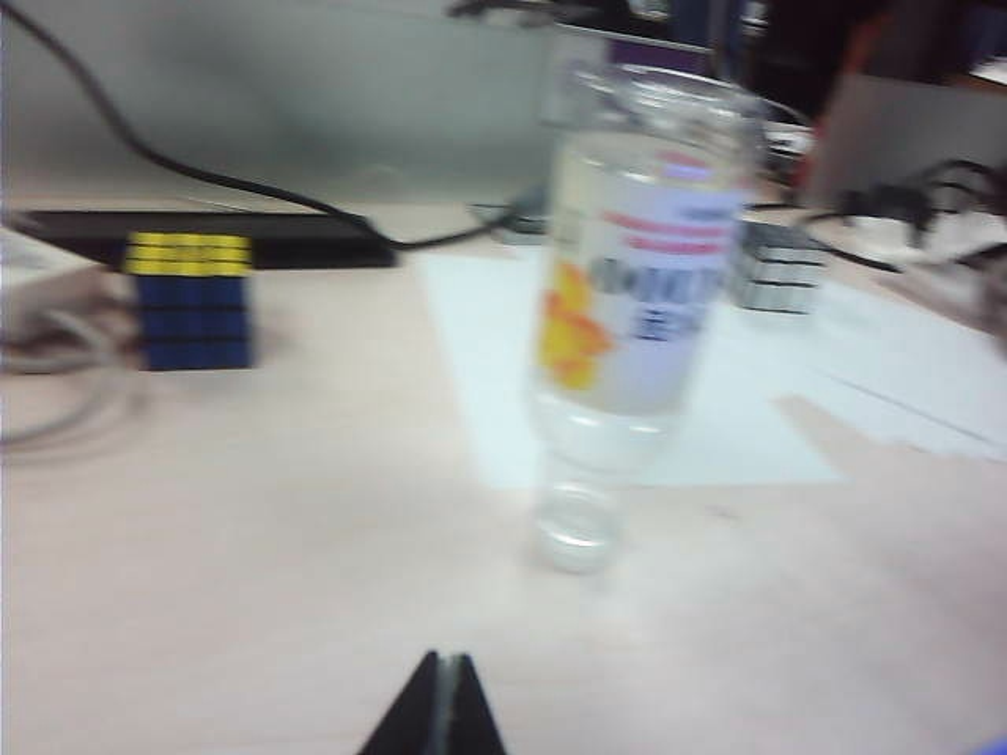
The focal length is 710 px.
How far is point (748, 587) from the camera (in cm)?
32.5
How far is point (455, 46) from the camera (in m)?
0.643
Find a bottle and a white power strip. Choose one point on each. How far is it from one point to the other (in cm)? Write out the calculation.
Bottle: at (652, 172), depth ~ 21.7 cm
White power strip: at (43, 276), depth ~ 37.4 cm
Offset in the image plane ~ 28.8 cm
Depth offset = 37.4 - 21.7 = 15.7 cm
Total distance = sqrt(offset in the image plane**2 + depth offset**2) = sqrt(28.8**2 + 15.7**2) = 32.8 cm
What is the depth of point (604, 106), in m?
0.217
